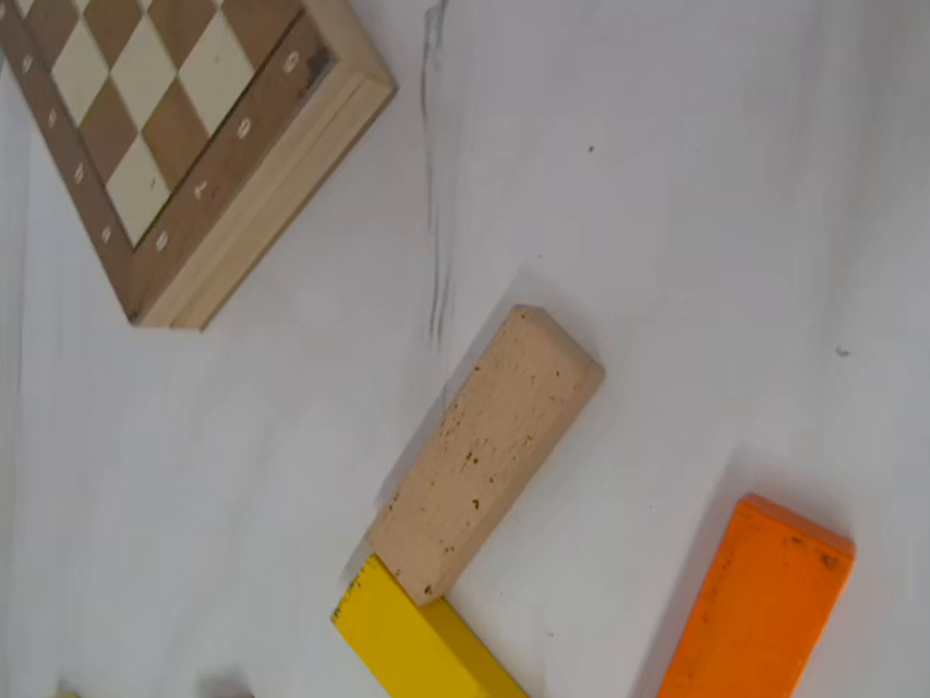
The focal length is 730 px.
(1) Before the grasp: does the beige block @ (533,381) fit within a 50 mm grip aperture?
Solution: yes
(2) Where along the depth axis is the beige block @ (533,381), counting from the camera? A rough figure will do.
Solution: 199 mm
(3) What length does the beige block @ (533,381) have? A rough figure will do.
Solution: 88 mm
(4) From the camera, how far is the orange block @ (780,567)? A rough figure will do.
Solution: 174 mm
